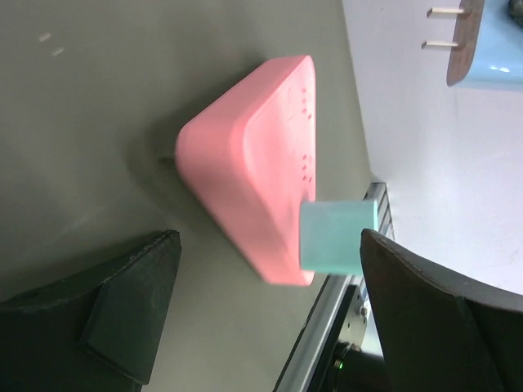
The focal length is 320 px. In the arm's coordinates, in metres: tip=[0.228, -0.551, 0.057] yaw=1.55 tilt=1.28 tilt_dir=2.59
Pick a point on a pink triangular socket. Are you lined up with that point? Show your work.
Pink triangular socket: pixel (245, 155)
Spot straight below the gripper: (202, 236)
Gap right in the picture ≈ -0.025 m, after correcting for the viewing angle (in raw pixels, the point is right of the landing spot)
Gap up in the picture ≈ 0.033 m
Picture right, in the arm's axes = (cos(yaw), sin(yaw)) = (cos(1.55), sin(1.55)) = (0.021, 1.000)
Picture up, in the arm's axes = (-sin(yaw), cos(yaw)) = (-1.000, 0.021)
Move = gap right · picture right + gap up · picture up = -0.025 · (0.021, 1.000) + 0.033 · (-1.000, 0.021) = (-0.034, -0.024) m
New position = tip + move = (0.228, -0.551) + (-0.034, -0.024) = (0.194, -0.575) m
Length of the move = √((-0.034)² + (-0.024)²) = 0.042 m
Lined up (within 0.02 m)? 0.042 ≥ 0.02, so no
